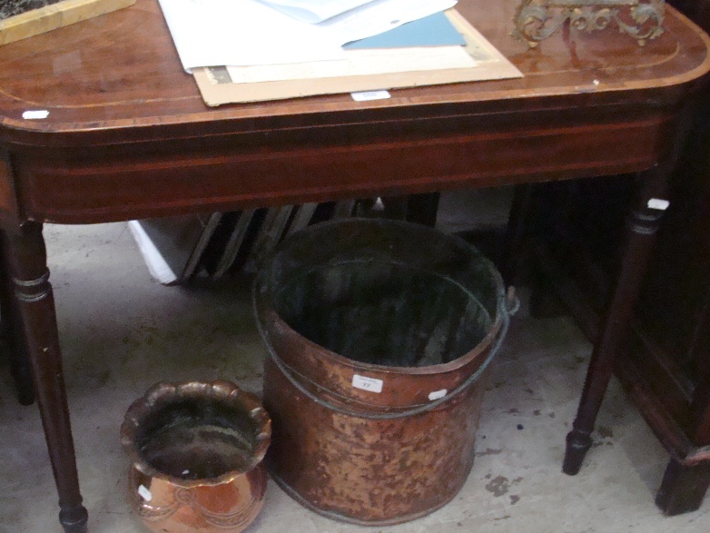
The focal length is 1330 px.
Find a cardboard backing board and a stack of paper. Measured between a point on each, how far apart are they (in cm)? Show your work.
Cardboard backing board: at (315, 84), depth ≈ 154.4 cm
Stack of paper: at (287, 1), depth ≈ 169.6 cm
Difference across the image ≈ 12.4 cm
Depth difference = 169.6 − 154.4 = 15.2 cm
Straight-line distance = √(difference across the image² + depth difference²) = √(12.4² + 15.2²) = 19.6 cm
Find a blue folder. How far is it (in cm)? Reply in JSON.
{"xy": [413, 29], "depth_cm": 167.9}
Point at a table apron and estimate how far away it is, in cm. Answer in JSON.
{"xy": [303, 169], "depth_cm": 156.4}
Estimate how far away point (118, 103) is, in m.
1.507
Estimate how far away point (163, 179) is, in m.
1.528
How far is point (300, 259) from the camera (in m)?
2.014
